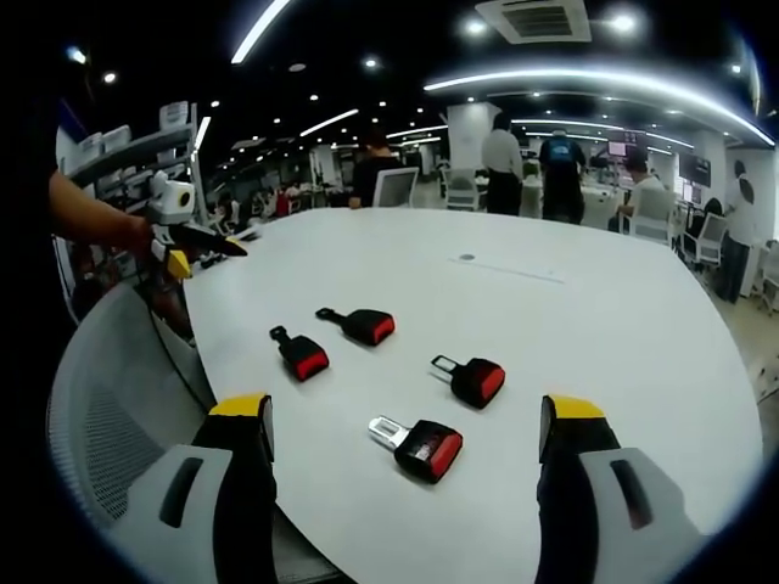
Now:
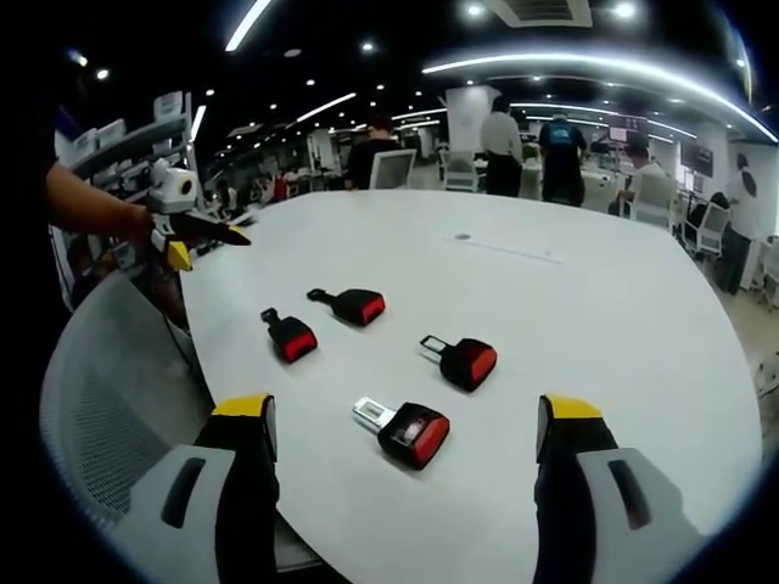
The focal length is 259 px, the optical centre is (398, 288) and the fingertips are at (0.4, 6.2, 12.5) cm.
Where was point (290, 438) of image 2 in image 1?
[303, 457]
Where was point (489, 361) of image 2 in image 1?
[498, 380]
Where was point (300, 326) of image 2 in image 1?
[311, 345]
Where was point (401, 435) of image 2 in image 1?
[417, 451]
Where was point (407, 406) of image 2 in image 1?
[421, 424]
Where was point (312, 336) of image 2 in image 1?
[323, 355]
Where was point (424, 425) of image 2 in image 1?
[439, 441]
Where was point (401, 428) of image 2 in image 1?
[417, 445]
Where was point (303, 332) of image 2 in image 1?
[315, 351]
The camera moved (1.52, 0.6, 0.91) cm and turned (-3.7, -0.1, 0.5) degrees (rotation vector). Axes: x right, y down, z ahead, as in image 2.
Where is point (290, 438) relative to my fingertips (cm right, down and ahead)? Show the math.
Match in image 1: (303, 457)
Lens distortion: too large to triangulate
Estimated depth ~ 20.6 cm
Right of the camera ~ -10.6 cm
Down from the camera ~ 14.7 cm
Offset = (right, down, depth) - fingertips = (-10.6, 14.7, 20.6) - (0.4, 6.2, 12.5) = (-11.0, 8.5, 8.1) cm
Would closing now pinch that exact spot? no
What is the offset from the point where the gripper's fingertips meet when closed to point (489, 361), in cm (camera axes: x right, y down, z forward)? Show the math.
Match in image 1: (498, 380)
Lens distortion: small
Corrected for the turn = (498, 380) rotated by (3.7, 0.1, -0.5) degrees = (497, 361)
Disparity in x = 497 - 489 = 8 px, too small to triangulate
Estimated depth ~ 25.2 cm
Right of the camera ~ 9.6 cm
Down from the camera ~ 7.7 cm
Offset = (right, down, depth) - fingertips = (9.6, 7.7, 25.2) - (0.4, 6.2, 12.5) = (9.2, 1.5, 12.7) cm
Would closing now pinch that exact spot? no
